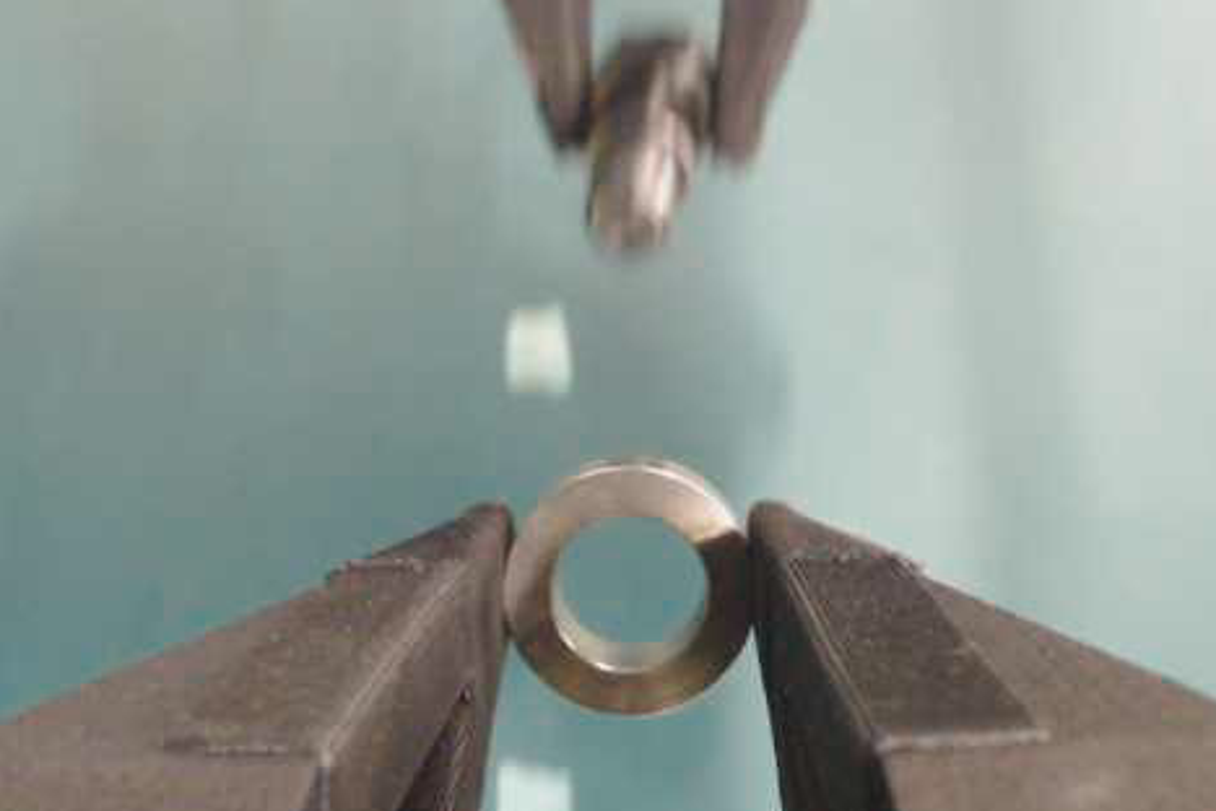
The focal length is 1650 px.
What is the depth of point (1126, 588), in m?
0.31
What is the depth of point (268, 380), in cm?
30.8
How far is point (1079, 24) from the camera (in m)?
0.37
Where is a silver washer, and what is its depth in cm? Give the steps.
Location: (614, 677)
Edges: (626, 461), (626, 713)
Size in the image = 713 − 461 = 252 px
Actual size ≈ 2.5 cm
Distance = focal length × actual size ÷ size in the image = 1650 × 2.5 ÷ 252 = 16.4 cm
